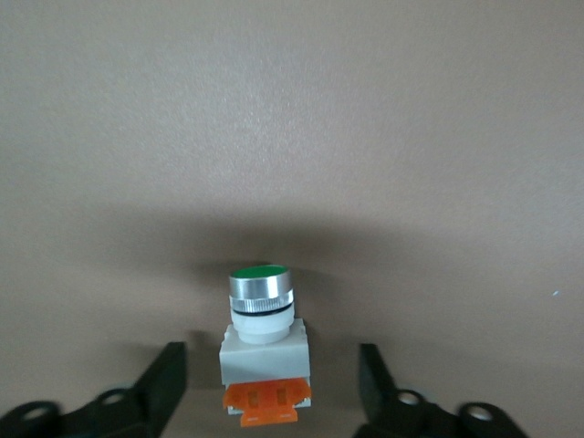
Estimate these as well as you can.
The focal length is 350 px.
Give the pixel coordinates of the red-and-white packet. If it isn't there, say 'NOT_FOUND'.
NOT_FOUND
At which pixel can you see the upright green button, and how far away, in mm? If it isn't there, say 'NOT_FOUND'.
(263, 341), 145 mm
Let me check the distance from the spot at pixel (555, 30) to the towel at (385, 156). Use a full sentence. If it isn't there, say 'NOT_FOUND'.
NOT_FOUND
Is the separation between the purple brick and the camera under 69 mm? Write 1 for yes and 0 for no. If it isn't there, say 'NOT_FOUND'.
NOT_FOUND
